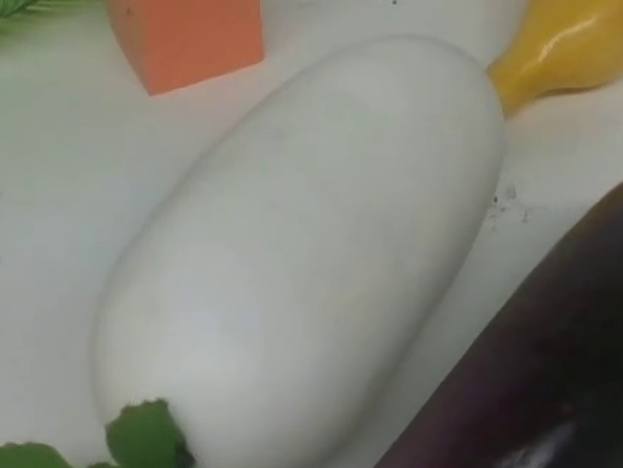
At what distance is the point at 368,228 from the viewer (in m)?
0.25

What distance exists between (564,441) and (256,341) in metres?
0.06

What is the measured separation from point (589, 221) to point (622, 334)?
0.04 m

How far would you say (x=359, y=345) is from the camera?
9.40 inches

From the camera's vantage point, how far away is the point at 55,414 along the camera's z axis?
27.8cm

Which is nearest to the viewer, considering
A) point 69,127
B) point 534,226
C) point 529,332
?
point 529,332

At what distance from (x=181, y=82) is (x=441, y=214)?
116 mm

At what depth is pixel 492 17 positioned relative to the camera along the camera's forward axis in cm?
36.9

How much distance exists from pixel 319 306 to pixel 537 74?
4.59 inches

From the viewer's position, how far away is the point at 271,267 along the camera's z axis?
9.18 inches

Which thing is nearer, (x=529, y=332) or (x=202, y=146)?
(x=529, y=332)

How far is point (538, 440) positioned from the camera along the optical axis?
0.22 m

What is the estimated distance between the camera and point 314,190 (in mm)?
248

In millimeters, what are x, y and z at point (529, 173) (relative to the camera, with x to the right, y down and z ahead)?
(55, -15, 322)

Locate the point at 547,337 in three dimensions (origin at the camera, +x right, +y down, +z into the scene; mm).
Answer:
(43, 19, 235)

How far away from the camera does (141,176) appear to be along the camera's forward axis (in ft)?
1.08

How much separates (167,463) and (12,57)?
186 millimetres

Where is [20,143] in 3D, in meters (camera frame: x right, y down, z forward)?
(-0.077, -0.024, 0.341)

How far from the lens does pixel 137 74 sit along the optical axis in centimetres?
35.4

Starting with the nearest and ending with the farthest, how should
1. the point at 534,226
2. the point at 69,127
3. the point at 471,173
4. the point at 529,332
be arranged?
the point at 529,332 < the point at 471,173 < the point at 534,226 < the point at 69,127

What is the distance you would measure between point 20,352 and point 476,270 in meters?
0.11

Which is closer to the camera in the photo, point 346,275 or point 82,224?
point 346,275

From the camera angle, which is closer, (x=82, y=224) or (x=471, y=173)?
(x=471, y=173)
